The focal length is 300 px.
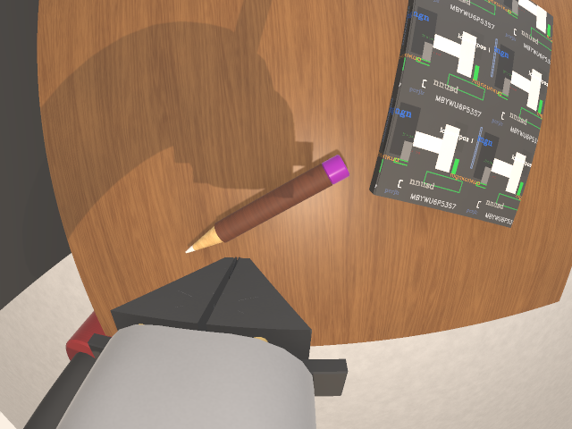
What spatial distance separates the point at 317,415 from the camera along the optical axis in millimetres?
1329

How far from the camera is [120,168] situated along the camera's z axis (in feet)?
0.75

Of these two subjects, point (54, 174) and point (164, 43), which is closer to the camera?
point (164, 43)

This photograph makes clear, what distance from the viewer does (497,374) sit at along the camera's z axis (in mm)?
1234

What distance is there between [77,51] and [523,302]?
54.0 cm

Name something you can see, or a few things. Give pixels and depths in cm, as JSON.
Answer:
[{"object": "marker", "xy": [274, 202], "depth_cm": 21.4}, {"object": "book", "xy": [466, 106], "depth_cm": 18.6}]

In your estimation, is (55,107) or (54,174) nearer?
(55,107)

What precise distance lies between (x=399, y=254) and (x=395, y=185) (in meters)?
0.07

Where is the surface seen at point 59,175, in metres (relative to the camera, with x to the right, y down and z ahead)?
(-0.225, -0.039, 0.231)

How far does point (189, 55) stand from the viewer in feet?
0.64

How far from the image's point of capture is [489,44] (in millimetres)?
166

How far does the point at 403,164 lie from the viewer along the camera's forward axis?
8.03 inches

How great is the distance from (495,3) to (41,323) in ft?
6.93

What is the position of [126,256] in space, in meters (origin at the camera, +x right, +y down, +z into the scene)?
(-0.155, 0.041, 0.257)

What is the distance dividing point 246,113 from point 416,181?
0.14 meters

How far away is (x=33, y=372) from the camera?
147.1 centimetres

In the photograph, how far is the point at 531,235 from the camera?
0.766 feet

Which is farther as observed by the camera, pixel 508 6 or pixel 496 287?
pixel 496 287
